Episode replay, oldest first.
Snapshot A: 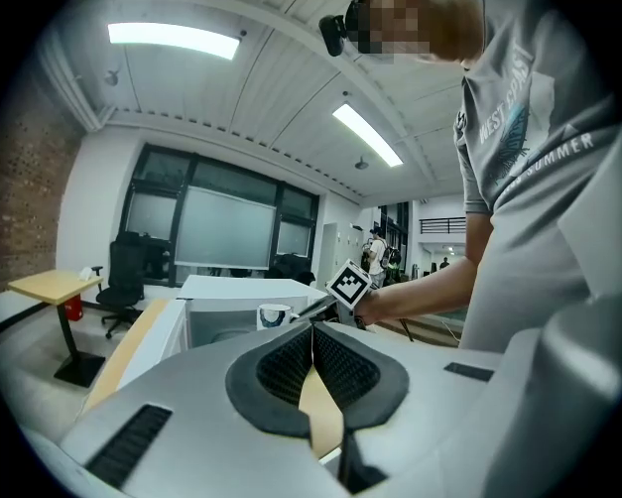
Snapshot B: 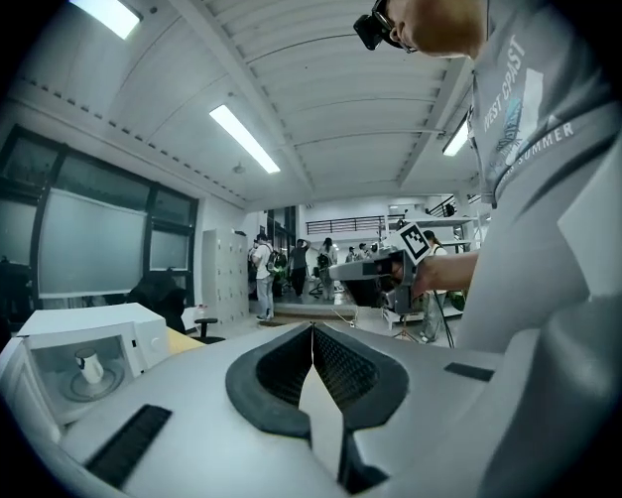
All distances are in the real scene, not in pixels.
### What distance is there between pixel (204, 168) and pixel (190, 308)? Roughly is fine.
2.7 meters.

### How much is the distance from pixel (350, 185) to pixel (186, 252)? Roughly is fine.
3.9 meters.

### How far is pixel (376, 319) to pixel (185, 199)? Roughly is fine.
4.6 meters.

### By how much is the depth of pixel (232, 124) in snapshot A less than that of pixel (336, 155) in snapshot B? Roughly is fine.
0.6 meters.

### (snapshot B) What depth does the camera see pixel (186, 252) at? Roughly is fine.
2.6 meters.

